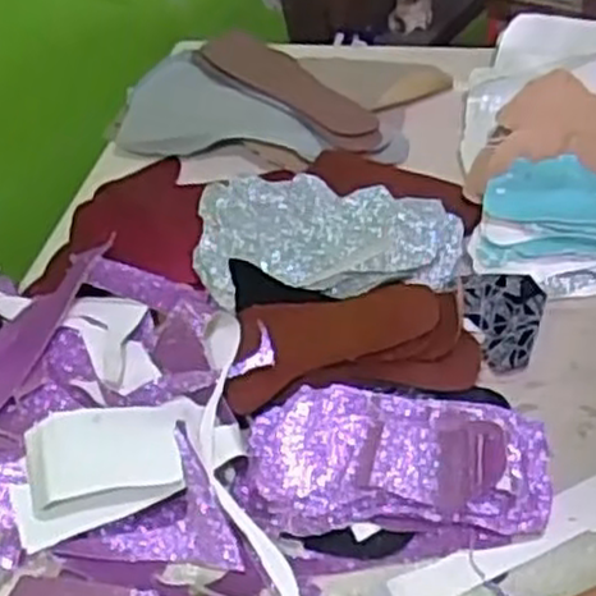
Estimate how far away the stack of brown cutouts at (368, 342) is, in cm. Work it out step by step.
Edge pixels: (226, 386), (481, 355)
Physical span ≈ 19.2 cm
Span in pixels = √((481 − 226)² + (386 − 355)²) = 257 px
Focal length ≈ 930 px
Depth = focal length × physical span ÷ span in pixels = 930 × 19.2 ÷ 257 = 69.5 cm
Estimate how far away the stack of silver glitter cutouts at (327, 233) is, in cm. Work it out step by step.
Edge pixels: (194, 249), (464, 226)
Physical span ≈ 22.4 cm
Span in pixels = √((464 − 194)² + (249 − 226)²) = 271 px
Depth = focal length × physical span ÷ span in pixels = 930 × 22.4 ÷ 271 = 76.9 cm
